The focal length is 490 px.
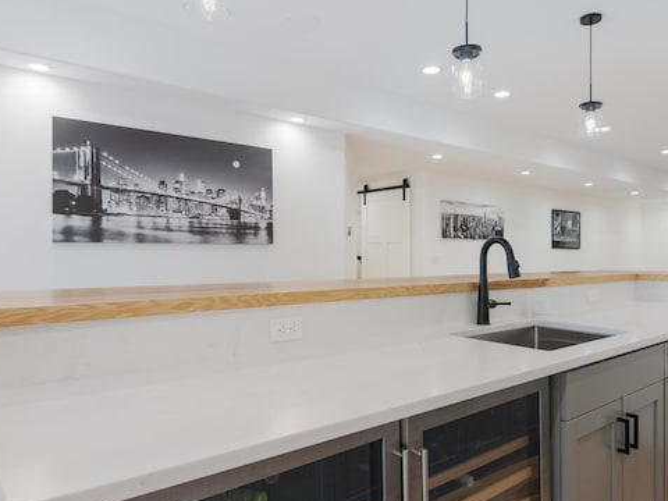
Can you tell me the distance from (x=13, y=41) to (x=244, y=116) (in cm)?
139

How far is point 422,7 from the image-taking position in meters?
2.68

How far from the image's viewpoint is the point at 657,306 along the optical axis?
271cm

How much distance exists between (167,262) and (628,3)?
10.0 ft

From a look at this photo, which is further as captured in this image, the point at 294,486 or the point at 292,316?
the point at 292,316

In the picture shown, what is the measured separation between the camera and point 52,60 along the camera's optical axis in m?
2.63

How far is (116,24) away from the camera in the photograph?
2.82 meters

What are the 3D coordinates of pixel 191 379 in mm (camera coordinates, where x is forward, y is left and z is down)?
(1244, 357, 324)

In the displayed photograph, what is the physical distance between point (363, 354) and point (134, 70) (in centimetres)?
224

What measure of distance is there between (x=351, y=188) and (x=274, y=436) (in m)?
4.95

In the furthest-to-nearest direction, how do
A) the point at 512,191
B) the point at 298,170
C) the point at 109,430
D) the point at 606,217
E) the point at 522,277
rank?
the point at 606,217 → the point at 512,191 → the point at 298,170 → the point at 522,277 → the point at 109,430

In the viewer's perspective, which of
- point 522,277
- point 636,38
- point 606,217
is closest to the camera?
point 522,277

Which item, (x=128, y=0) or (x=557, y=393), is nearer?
(x=557, y=393)

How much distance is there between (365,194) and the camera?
24.3 feet

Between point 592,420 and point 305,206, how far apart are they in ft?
8.98

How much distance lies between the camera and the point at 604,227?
8.83m

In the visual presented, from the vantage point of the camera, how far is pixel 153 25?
2941mm

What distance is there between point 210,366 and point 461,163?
4862 mm

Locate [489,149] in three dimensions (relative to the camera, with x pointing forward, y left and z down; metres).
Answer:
(4.78, -1.53, -0.99)

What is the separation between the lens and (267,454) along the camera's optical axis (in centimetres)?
84

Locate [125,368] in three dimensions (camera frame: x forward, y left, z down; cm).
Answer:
(127, 53, 30)

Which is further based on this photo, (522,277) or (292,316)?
(522,277)

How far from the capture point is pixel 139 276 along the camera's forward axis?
313cm
